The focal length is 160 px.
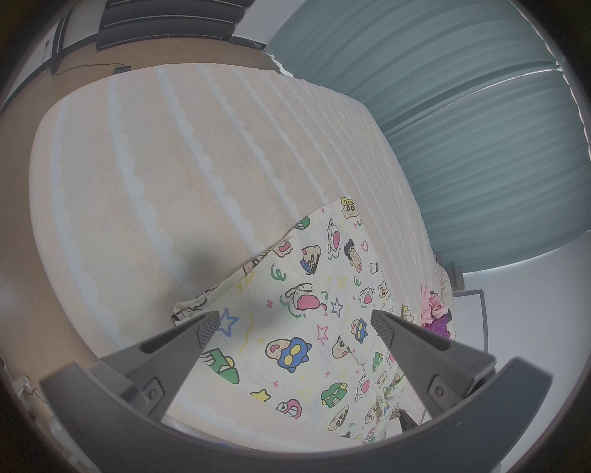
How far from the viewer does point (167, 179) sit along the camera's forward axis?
0.125 metres

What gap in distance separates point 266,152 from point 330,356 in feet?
0.980

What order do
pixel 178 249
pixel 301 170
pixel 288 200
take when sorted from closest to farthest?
pixel 178 249
pixel 288 200
pixel 301 170

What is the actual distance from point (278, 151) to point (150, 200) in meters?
0.187

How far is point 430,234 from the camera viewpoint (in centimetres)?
138.7

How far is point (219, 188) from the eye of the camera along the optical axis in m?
0.160

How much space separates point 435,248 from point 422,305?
1.337 metres

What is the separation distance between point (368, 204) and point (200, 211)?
0.379 m

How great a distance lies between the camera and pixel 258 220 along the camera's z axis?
0.595 feet

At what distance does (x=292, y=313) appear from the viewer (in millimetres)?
160

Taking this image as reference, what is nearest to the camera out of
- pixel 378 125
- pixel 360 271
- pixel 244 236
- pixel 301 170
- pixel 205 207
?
pixel 205 207

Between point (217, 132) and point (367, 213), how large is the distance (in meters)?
0.345

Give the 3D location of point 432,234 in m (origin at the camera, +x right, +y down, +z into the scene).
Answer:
(1.473, -0.017, 1.370)

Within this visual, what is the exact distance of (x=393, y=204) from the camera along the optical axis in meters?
0.548

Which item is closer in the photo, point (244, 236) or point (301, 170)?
point (244, 236)

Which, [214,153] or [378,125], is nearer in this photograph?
[214,153]

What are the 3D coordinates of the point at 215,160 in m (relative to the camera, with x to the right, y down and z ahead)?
(-0.092, -0.087, 0.163)

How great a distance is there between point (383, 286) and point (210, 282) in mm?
353

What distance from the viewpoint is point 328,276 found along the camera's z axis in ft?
0.729

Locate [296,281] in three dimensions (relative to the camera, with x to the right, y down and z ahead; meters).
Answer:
(0.002, 0.050, 0.171)

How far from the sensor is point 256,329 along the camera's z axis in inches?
5.19

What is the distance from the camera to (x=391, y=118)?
1030mm

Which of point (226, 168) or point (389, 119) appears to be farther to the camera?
point (389, 119)
